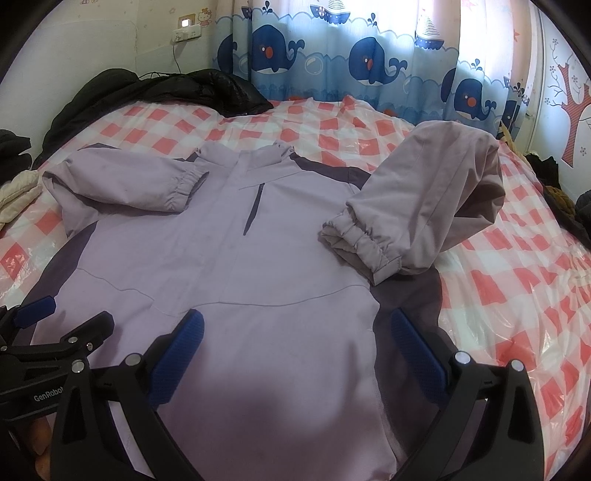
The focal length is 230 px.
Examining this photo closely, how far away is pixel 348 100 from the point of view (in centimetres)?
65.3

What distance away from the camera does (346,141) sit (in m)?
0.550

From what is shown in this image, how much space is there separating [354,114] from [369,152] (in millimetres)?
182

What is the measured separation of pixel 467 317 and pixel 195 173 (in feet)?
1.506

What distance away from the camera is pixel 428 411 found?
0.123 m

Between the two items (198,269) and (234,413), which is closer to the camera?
(234,413)

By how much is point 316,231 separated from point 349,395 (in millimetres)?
194

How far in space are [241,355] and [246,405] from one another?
0.040 metres

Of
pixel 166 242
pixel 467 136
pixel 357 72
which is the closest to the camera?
pixel 467 136

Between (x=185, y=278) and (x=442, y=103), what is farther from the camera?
(x=442, y=103)

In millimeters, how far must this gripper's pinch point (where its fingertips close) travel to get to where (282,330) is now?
53

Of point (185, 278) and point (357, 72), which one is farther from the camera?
point (357, 72)

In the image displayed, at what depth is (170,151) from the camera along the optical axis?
18.55 inches

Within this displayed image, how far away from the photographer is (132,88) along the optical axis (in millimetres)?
457

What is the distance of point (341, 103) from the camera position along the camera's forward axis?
2.280 ft

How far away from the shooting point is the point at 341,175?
39.3 centimetres

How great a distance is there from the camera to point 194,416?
116 mm

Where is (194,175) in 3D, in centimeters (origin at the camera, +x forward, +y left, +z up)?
(35.1, 17.6, 12.5)

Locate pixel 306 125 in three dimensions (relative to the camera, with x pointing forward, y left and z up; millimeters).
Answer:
(599, -28, 360)

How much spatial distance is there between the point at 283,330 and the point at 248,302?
41 millimetres

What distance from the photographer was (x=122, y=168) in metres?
0.300

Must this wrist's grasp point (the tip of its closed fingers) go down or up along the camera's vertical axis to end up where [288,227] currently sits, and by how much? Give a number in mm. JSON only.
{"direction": "up", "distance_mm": 63}

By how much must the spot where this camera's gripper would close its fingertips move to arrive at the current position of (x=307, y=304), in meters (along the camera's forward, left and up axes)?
(0.064, -0.008, -0.012)

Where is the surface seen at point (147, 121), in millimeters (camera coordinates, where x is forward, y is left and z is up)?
(476, 432, 365)

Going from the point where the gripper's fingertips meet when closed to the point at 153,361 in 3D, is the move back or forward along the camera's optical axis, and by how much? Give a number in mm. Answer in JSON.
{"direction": "back", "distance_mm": 63}

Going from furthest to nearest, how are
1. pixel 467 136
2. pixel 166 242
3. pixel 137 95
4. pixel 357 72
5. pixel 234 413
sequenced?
1. pixel 357 72
2. pixel 137 95
3. pixel 166 242
4. pixel 467 136
5. pixel 234 413

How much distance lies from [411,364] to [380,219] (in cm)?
16.1
